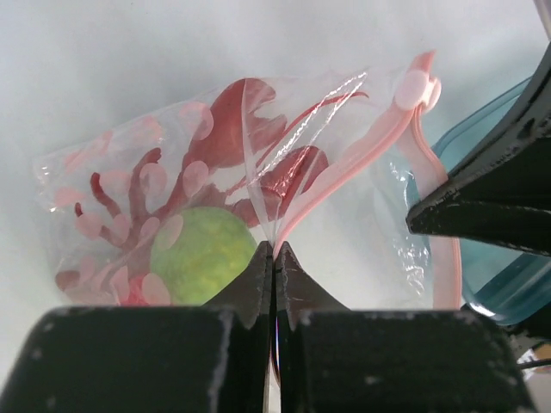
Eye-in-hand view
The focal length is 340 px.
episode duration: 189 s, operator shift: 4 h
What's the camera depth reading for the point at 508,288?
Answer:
Roughly 46.9 cm.
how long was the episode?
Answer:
The episode lasted 189 s.
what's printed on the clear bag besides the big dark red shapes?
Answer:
pale pink spots
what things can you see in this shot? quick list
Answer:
clear printed zip bag, round green item, black gripper fingers, blue translucent object
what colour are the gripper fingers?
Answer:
The gripper fingers are black.
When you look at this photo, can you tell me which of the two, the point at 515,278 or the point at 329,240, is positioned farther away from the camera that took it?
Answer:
The point at 515,278.
